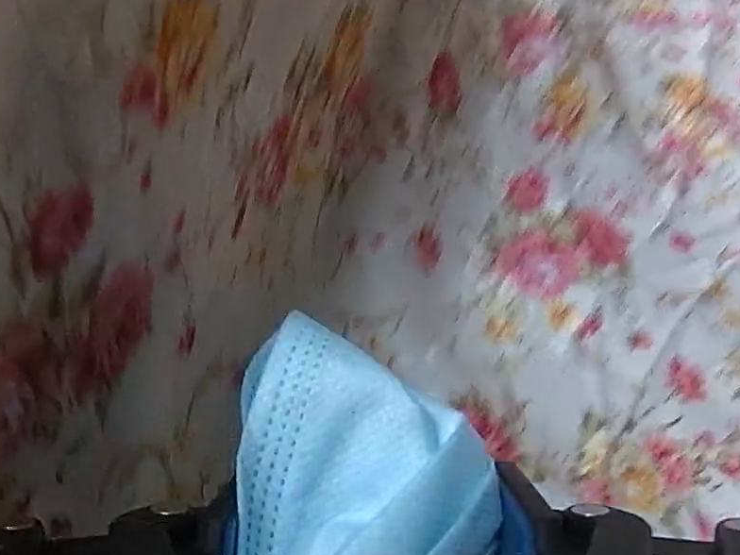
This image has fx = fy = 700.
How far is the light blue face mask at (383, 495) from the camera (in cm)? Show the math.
Real size ≈ 4.6 cm
Edge pixels: (237, 500), (498, 492)
Size in the image = sqrt((498 - 237)^2 + (500 - 492)^2) = 261 px
Distance from the camera = focal length * real size / size in the image = 700 * 4.6 / 261 = 12.3 cm
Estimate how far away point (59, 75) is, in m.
0.095
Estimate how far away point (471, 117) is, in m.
0.244
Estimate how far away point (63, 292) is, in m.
0.113
